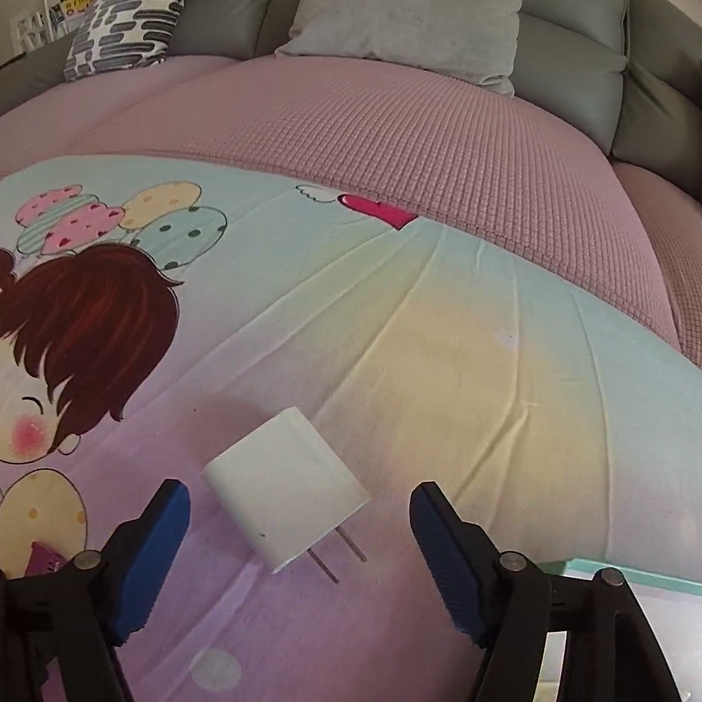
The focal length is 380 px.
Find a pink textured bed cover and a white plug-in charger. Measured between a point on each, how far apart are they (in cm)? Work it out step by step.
Pink textured bed cover: at (412, 135), depth ≈ 28.8 cm
White plug-in charger: at (283, 478), depth ≈ 11.8 cm
Gap across the image ≈ 29.0 cm
Depth gap = 28.8 − 11.8 = 17.0 cm
Straight-line distance = √(gap across the image² + depth gap²) = √(29.0² + 17.0²) = 33.6 cm
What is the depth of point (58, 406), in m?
0.156
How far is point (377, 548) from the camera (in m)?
0.126
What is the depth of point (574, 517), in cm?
12.2
